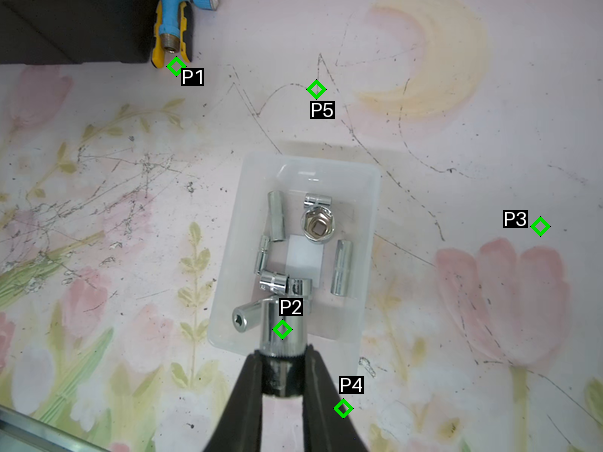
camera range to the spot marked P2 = 9 centimeters
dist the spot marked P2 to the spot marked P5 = 27 centimeters
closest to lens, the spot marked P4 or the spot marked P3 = The spot marked P4
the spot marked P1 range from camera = 32 centimeters
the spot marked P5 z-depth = 29 centimeters
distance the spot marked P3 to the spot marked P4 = 27 centimeters
